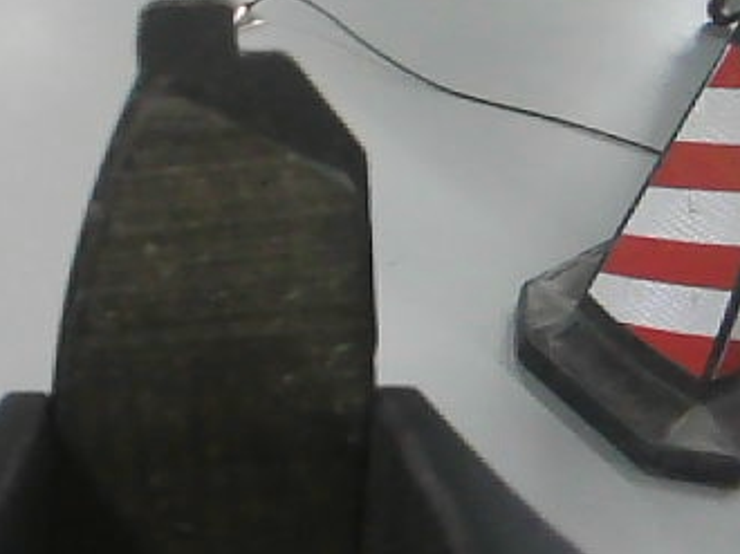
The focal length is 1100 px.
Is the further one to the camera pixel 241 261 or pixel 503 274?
pixel 503 274

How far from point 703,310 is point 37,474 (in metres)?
1.379

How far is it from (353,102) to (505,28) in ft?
1.454

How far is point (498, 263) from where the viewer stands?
1726 mm

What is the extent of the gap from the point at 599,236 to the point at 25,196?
2.987ft

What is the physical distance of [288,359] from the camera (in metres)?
0.116

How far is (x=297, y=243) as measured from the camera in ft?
0.381

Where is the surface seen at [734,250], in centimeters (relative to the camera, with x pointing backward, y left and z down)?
(-136.4, -41.7, -3.4)

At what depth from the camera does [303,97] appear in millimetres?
126

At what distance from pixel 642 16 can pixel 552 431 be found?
1166 mm

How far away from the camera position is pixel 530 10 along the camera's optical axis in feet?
7.632

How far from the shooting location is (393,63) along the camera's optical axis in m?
2.120

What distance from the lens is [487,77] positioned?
6.942 ft

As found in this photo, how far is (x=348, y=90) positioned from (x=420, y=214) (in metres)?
0.352

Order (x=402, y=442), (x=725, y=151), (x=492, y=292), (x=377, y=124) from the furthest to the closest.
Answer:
(x=377, y=124) → (x=492, y=292) → (x=725, y=151) → (x=402, y=442)

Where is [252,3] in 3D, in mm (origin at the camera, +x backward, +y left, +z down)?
(-2236, 239, -564)

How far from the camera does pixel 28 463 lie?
0.350ft

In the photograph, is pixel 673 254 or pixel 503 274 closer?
pixel 673 254

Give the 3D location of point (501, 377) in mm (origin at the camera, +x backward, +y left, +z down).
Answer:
(-1552, -173, 135)

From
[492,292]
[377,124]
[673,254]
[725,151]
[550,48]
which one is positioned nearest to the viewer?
[725,151]

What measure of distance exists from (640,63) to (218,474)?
2194mm

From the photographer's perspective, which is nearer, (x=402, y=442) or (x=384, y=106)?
(x=402, y=442)

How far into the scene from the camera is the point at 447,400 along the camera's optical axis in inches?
59.29
